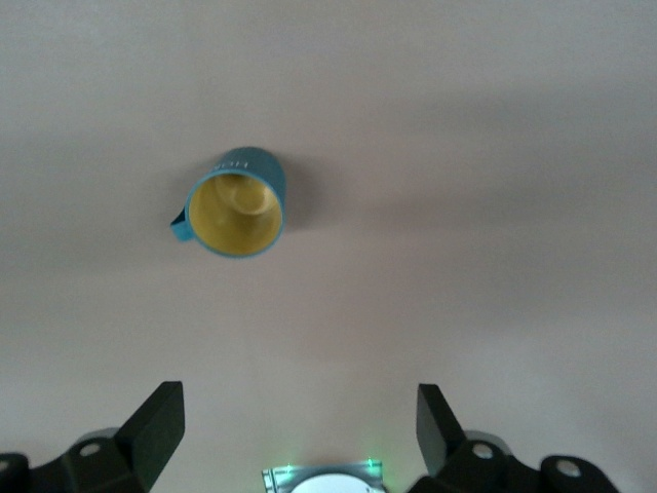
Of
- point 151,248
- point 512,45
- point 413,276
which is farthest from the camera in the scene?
point 413,276

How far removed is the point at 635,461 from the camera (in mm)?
688

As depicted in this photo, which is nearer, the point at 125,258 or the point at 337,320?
the point at 125,258

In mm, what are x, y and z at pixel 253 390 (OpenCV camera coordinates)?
(-111, 203, 564)

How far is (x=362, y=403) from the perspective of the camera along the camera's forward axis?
0.59 meters

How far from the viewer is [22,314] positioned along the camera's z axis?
0.48 m

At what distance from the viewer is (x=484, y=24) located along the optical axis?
1.184 feet

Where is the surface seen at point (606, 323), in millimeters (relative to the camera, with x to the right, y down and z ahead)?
(375, 102, 536)

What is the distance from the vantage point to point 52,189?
1.357 feet

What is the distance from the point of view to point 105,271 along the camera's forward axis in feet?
1.52

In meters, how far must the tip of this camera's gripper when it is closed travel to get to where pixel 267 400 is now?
0.45

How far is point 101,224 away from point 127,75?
0.16 m

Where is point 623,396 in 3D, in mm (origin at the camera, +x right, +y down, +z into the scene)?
(452, 230, 608)

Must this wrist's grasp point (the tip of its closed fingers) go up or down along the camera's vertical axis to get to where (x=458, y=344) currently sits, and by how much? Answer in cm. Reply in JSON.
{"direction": "down", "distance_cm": 7.2}

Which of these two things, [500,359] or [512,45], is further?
[500,359]

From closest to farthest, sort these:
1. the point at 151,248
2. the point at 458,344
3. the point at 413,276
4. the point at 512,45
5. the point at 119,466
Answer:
the point at 119,466, the point at 512,45, the point at 151,248, the point at 413,276, the point at 458,344

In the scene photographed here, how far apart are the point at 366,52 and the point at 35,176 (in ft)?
1.17

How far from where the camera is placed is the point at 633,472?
2.306 feet

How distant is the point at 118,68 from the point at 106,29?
32 mm

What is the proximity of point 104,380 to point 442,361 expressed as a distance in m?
0.47

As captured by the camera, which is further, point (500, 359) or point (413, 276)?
point (500, 359)

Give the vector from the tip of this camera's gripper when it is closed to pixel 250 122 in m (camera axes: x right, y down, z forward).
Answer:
(-0.069, -0.184, 0.229)

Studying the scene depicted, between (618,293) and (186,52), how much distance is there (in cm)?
58.1

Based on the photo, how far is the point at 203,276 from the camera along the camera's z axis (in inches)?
18.62

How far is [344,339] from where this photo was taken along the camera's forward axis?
1.730ft

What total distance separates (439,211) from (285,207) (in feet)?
0.56

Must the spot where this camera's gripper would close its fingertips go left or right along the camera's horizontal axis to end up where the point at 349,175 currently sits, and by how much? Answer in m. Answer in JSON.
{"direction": "right", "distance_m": 0.030}
